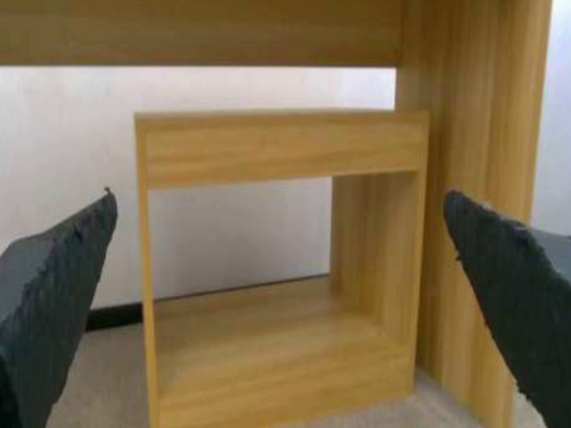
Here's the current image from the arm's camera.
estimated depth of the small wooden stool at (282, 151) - 0.698 m
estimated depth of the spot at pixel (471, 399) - 0.840 m
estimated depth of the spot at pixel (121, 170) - 1.035 m
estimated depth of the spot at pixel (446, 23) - 0.833 m
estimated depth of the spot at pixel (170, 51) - 0.791 m
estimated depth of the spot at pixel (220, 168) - 0.666 m
